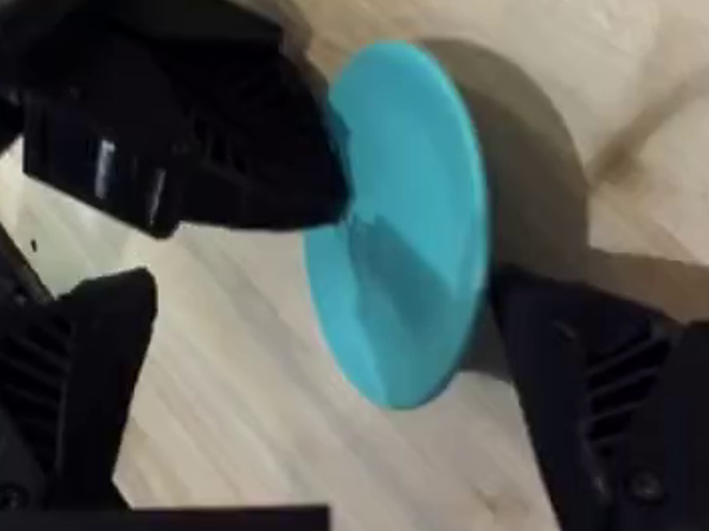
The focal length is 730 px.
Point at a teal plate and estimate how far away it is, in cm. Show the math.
Pixel: (397, 263)
Endpoints: (372, 398), (429, 54)
Size in the image = √((429 − 372)² + (398 − 54)²) = 349 px
Physical size ≈ 11.0 cm
Depth = focal length × physical size / size in the image = 730 × 11.0 / 349 = 23.0 cm
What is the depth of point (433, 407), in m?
0.270
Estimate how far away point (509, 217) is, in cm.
23.1
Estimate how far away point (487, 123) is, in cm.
22.9
